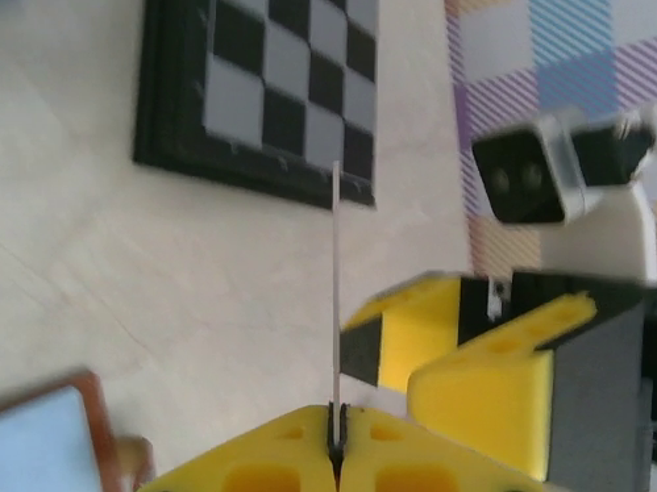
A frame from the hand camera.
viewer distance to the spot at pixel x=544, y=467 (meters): 0.133
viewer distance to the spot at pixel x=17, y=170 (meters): 0.240
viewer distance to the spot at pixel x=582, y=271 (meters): 0.213
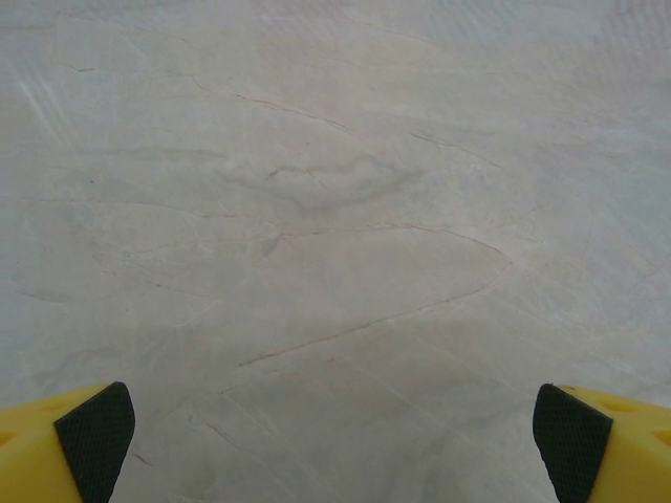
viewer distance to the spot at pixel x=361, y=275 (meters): 0.168
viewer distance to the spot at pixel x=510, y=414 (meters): 0.137
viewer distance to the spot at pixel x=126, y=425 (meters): 0.091
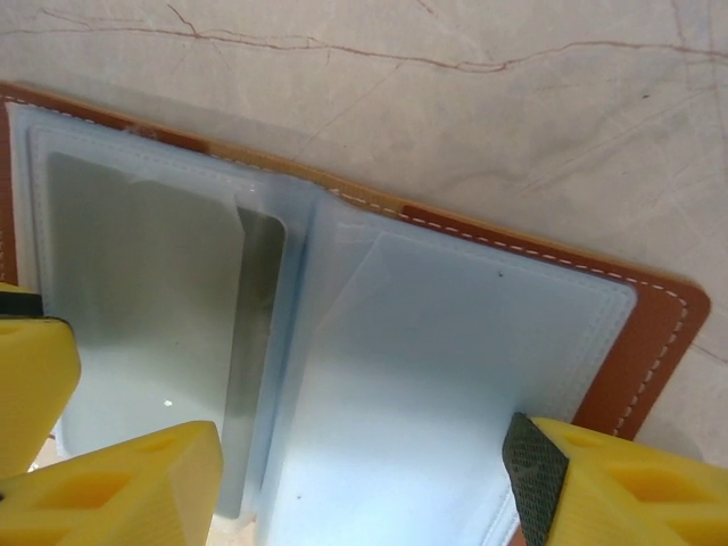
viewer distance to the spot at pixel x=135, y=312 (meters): 0.107
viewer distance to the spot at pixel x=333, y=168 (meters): 0.091
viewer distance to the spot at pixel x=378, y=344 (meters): 0.094
